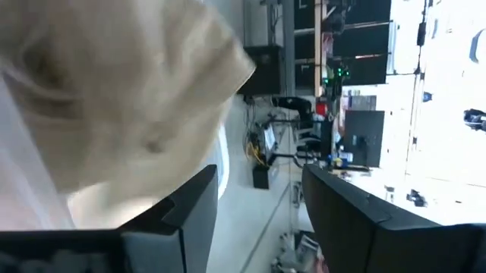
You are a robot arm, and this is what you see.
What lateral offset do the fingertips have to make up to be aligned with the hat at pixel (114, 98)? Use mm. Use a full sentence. Seen from the wrist camera, the hat at pixel (114, 98) is offset from the fingertips by 125 mm to the left.
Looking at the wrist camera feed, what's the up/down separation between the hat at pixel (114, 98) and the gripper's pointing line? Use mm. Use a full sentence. On the wrist cam picture, the hat at pixel (114, 98) is away from where the fingers aim, vertically, by 9 mm up.
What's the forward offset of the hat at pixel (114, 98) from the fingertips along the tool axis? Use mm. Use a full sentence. To be level with the hat at pixel (114, 98), the gripper must still advance 123 mm.
